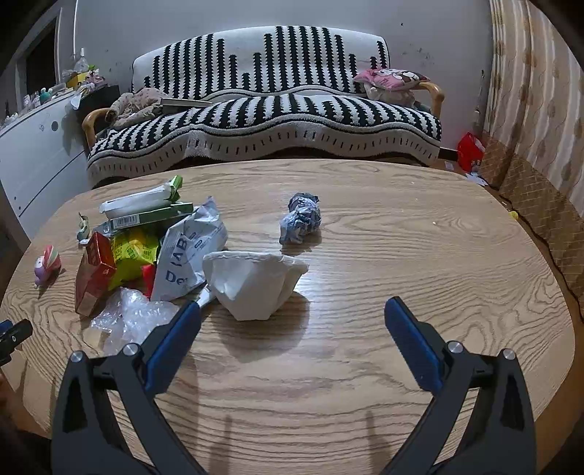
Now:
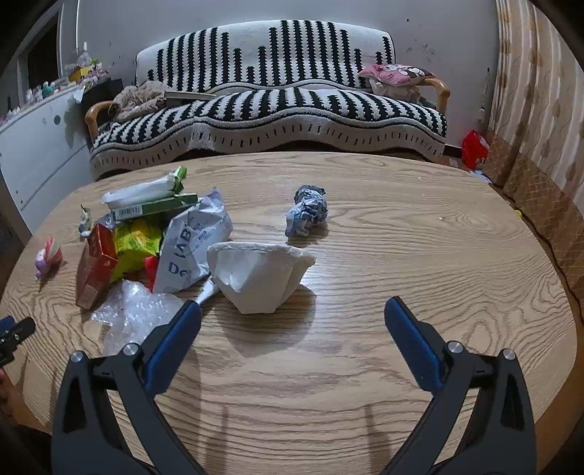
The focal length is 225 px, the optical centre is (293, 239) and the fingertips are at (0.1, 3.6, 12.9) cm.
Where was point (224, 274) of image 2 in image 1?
[219, 283]
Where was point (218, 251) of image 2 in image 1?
[213, 260]
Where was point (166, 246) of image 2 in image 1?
[163, 254]
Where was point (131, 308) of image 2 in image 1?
[130, 315]
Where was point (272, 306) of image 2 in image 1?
[266, 313]
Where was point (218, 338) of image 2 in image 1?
[215, 345]
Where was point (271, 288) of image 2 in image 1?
[265, 295]
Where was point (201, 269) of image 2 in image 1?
[198, 277]
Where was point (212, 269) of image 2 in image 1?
[208, 277]
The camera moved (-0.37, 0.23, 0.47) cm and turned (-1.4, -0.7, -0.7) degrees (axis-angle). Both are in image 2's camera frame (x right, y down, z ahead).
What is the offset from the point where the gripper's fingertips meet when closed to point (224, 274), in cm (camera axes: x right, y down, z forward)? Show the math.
Same point in image 1: (219, 283)
Lens distortion: small
Without the rotation = (219, 283) rotated by (1.4, 0.7, 0.7) degrees = (222, 276)
Shift in x = 222 - 224 = -2 px, too small to triangulate
Depth ≈ 15.7 cm
Right of the camera ≈ -5.0 cm
Down from the camera ≈ 2.6 cm
From the fingertips = (right, down, depth) - fingertips = (-5.0, 2.6, 15.7) - (0.1, 3.6, 12.9) = (-5.1, -1.0, 2.8) cm
Between the fingers? no
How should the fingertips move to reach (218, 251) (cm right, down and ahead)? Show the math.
Same point in image 1: (213, 260)
Lens distortion: small
Without the rotation = (213, 260) rotated by (1.4, 0.7, 0.7) degrees = (216, 253)
Shift in x = 216 - 218 = -2 px, too small to triangulate
Depth ≈ 16.1 cm
Right of the camera ≈ -5.6 cm
Down from the camera ≈ 0.9 cm
From the fingertips = (right, down, depth) - fingertips = (-5.6, 0.9, 16.1) - (0.1, 3.6, 12.9) = (-5.7, -2.7, 3.2) cm
Between the fingers? no
